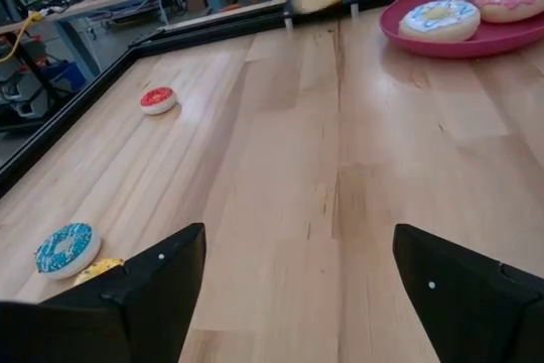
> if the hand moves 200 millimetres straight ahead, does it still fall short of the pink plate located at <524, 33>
yes
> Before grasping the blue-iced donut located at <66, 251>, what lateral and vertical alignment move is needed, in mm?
You'd go 169 millimetres left and 78 millimetres down.
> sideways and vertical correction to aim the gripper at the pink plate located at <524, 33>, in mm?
I'd say 226 millimetres right and 85 millimetres up.
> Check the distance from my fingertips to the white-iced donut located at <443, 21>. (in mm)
I estimate 351 millimetres.
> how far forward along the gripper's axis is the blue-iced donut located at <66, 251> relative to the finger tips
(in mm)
The blue-iced donut located at <66, 251>: 120 millimetres.
